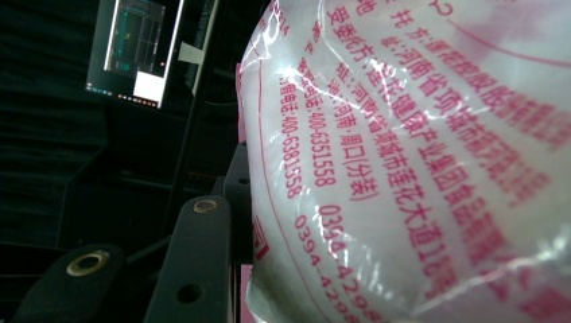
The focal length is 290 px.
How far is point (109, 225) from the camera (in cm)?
156.5
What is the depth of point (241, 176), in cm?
9.8
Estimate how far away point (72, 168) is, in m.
1.966
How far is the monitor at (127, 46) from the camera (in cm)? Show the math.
Actual size ~ 42.1 cm
Opposite edges: (93, 41), (172, 54)
Size in pixels = sqrt((172 - 93)**2 + (54 - 41)**2) = 80 px
Depth = focal length * actual size / size in pixels = 290 * 42.1 / 80 = 152.6 cm
